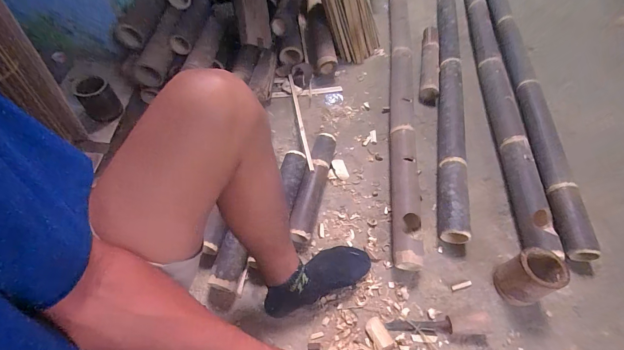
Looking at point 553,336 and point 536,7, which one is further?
point 536,7

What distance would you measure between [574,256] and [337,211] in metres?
0.56

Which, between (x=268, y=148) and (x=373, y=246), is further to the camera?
(x=373, y=246)

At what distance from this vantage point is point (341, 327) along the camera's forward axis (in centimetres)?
60.3

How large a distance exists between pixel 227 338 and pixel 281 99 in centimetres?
75.4

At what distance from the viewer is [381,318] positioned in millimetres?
614

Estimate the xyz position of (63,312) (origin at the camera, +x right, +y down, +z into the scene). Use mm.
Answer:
(-217, 120, 258)

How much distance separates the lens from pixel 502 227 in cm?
74.9

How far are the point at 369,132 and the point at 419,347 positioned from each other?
0.57 metres

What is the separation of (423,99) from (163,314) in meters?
0.92

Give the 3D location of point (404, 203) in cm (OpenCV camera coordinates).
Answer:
(21.7, 6.6, 69.5)

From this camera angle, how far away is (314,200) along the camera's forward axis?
705mm

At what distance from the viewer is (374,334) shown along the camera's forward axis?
59.3 centimetres

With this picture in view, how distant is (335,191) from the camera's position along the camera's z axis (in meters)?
0.78

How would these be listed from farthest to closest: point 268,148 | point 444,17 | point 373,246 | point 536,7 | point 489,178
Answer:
point 536,7 → point 444,17 → point 489,178 → point 373,246 → point 268,148

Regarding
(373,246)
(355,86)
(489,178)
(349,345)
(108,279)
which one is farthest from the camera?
(355,86)

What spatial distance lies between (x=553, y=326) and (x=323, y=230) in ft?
1.72

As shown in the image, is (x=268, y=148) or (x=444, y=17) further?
(x=444, y=17)

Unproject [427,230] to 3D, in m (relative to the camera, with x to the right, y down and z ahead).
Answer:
(0.282, 0.136, 0.721)

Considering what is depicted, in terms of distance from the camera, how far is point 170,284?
1.093 feet

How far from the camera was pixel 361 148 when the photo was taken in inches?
34.17

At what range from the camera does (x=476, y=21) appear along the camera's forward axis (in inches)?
48.87

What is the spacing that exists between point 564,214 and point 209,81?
2.857ft
